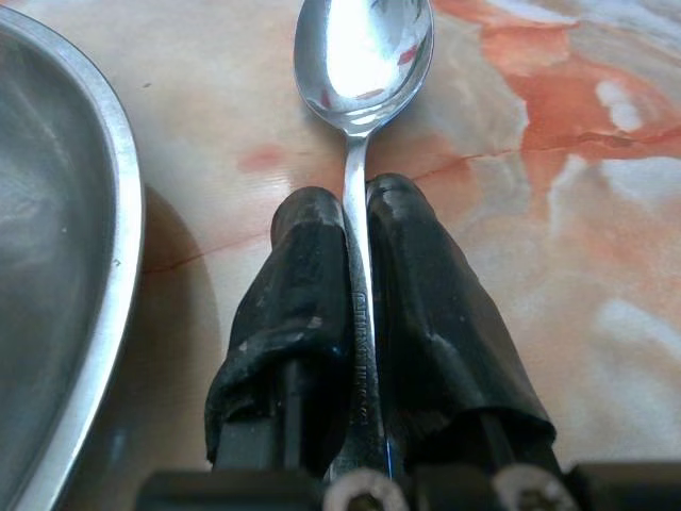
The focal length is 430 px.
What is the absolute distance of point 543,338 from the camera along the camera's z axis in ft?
0.313

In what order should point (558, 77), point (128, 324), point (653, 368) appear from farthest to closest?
point (558, 77) → point (653, 368) → point (128, 324)

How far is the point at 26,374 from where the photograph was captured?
3.50 inches

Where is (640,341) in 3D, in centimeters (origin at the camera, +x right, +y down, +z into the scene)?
(6.8, 2.0, 9.5)

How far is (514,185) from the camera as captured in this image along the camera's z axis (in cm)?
11.9

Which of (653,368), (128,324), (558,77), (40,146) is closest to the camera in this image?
(128,324)

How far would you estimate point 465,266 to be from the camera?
0.277 ft

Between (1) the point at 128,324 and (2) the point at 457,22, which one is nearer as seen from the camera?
(1) the point at 128,324

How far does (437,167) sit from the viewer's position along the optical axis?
4.79 inches

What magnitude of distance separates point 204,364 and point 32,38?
0.287ft

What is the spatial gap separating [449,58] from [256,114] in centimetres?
7.1

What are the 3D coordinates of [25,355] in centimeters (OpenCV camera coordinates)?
(-6.6, 2.2, 9.1)

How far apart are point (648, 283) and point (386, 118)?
82 mm

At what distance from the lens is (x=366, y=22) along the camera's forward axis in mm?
131

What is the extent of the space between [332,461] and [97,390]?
0.037m

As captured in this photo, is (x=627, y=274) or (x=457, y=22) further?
(x=457, y=22)

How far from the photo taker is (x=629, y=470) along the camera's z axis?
5.3 cm

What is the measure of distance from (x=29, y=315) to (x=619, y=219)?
147 millimetres

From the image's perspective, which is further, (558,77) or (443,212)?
(558,77)

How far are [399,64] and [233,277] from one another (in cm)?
8.2

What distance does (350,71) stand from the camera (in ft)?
0.433

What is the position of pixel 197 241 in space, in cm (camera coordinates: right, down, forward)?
(-3.6, -0.3, 10.9)

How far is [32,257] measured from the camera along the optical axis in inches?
4.04
